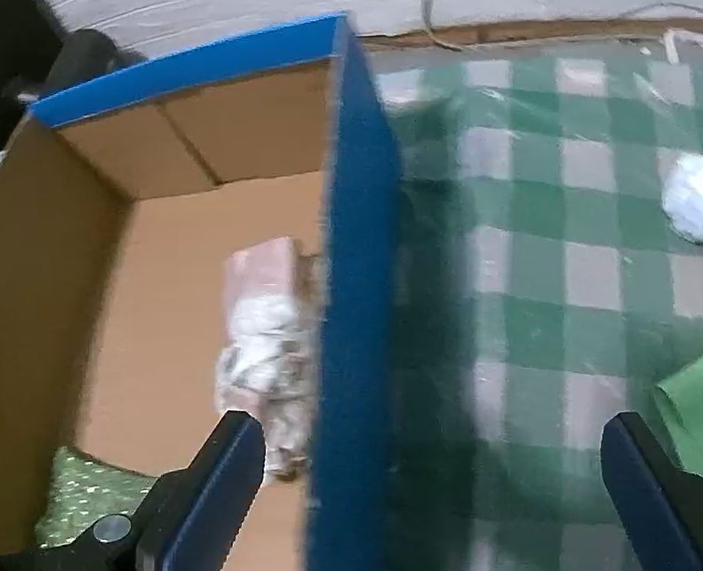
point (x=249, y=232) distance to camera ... 339 mm
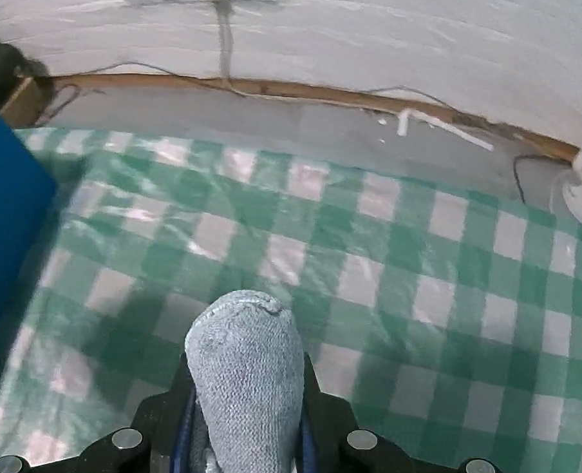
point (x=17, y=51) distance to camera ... 811 mm
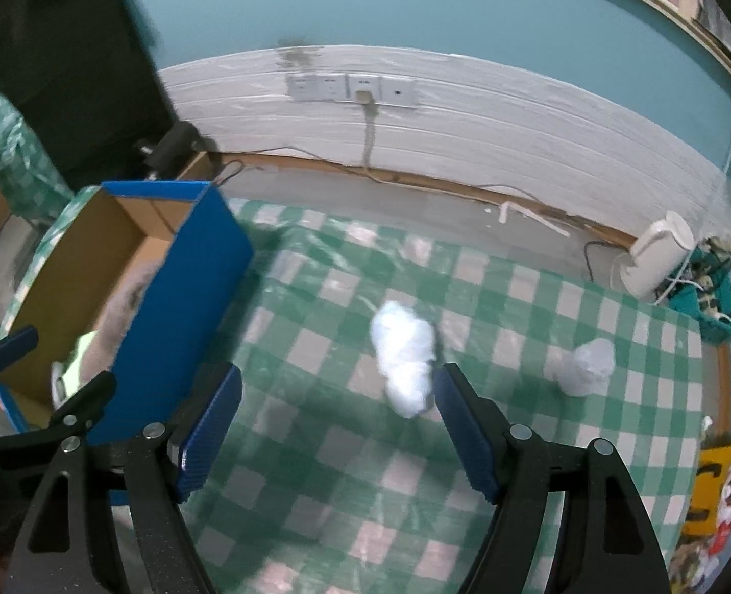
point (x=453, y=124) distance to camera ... 688 mm
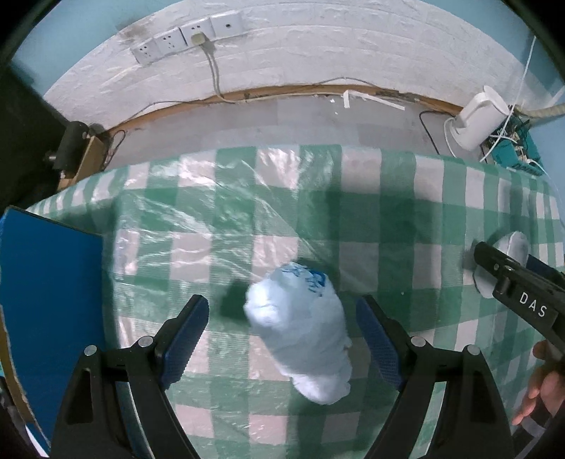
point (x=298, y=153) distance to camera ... 142 mm
